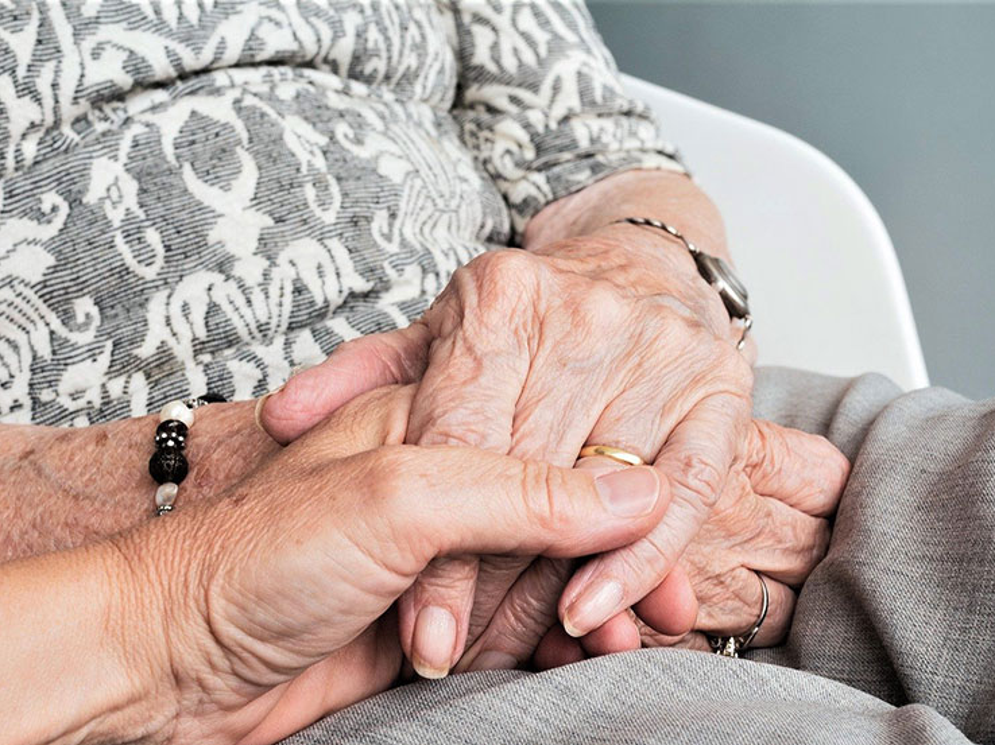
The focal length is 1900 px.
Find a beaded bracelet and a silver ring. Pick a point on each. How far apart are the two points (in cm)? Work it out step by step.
Beaded bracelet: at (174, 449), depth ≈ 53.8 cm
Silver ring: at (748, 633), depth ≈ 57.8 cm
Gap across the image ≈ 17.4 cm
Depth gap = 57.8 − 53.8 = 4.0 cm
Distance = √(gap across the image² + depth gap²) = √(17.4² + 4.0²) = 17.9 cm
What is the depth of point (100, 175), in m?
0.59
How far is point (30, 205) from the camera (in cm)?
57.7
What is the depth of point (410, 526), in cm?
46.1
